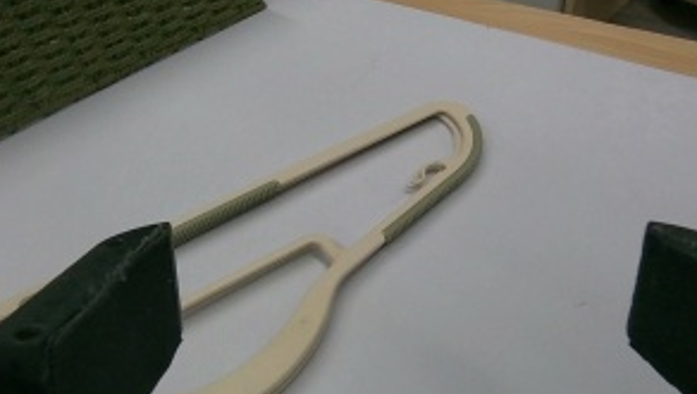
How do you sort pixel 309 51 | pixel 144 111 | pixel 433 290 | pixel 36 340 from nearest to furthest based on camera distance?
pixel 36 340
pixel 433 290
pixel 144 111
pixel 309 51

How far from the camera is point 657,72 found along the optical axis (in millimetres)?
361

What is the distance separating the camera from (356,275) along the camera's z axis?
0.26 meters

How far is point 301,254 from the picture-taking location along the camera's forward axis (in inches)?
10.92

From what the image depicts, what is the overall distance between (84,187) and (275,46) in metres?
0.21

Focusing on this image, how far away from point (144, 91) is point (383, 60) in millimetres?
200

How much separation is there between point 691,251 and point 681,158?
0.830ft

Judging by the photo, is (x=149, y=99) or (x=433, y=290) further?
(x=149, y=99)

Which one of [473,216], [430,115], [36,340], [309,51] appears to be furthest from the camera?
[309,51]

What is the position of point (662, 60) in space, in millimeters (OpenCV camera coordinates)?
(247, -107, 404)

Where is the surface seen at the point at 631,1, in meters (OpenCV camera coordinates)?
(0.946, -0.654, 1.726)

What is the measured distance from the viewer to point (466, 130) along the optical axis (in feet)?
1.08

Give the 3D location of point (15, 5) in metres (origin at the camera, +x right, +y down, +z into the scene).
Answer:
(-0.241, -0.138, 0.381)

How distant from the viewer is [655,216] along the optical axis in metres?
0.26

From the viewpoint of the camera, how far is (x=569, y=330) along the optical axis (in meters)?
0.22

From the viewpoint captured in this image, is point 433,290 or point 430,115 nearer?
point 433,290

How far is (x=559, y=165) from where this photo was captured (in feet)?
0.99

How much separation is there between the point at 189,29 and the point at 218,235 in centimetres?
26.8

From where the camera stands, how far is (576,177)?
11.53 inches

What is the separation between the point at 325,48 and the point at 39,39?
222 mm

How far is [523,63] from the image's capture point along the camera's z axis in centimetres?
39.4

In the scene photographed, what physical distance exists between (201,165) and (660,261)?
0.993 feet

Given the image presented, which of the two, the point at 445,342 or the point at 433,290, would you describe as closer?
the point at 445,342
